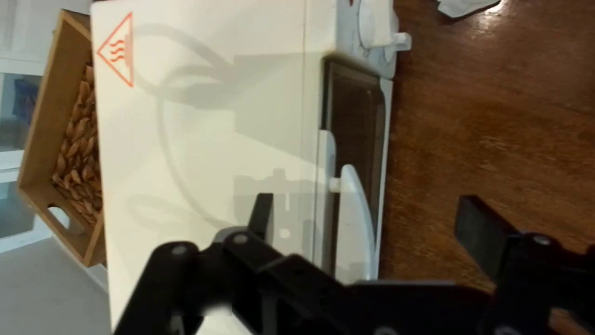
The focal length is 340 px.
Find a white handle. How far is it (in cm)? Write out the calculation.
Pixel: (356, 245)
Endpoints: (338, 224), (371, 222)
Apparent span = sqrt((371 - 338)^2 + (224 - 222)^2) = 33 px
True span ≈ 2.1 cm
Depth = focal length * true span / apparent span = 340 * 2.1 / 33 = 21.6 cm
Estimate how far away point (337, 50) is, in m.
0.196
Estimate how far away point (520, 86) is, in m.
0.330
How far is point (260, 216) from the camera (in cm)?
13.3
